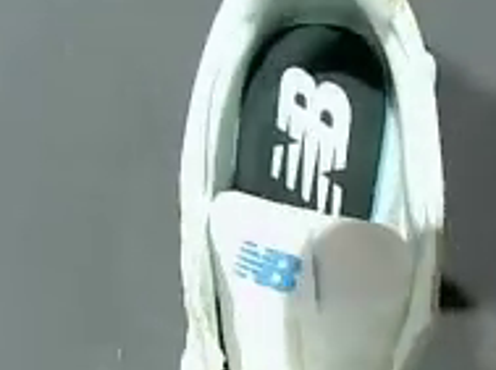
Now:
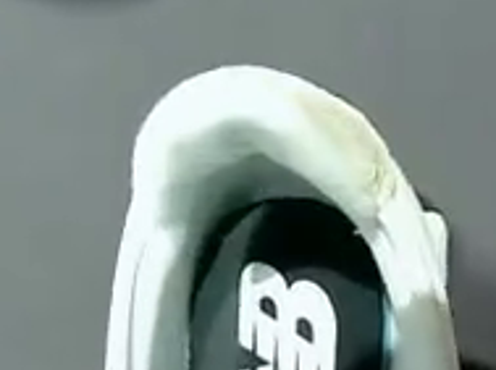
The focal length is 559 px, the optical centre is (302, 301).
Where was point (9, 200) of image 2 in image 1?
[69, 32]
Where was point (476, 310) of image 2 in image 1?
[453, 136]
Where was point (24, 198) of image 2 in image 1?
[84, 29]
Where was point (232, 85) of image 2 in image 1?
out of view
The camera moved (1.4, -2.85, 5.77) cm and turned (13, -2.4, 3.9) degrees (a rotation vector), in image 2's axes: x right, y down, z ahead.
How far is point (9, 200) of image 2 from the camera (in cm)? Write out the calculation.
In image 1: (69, 32)
Lens distortion: too large to triangulate
Estimated depth ≈ 23.0 cm
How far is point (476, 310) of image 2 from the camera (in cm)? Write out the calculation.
In image 1: (453, 136)
Lens distortion: too large to triangulate
Estimated depth ≈ 19.6 cm
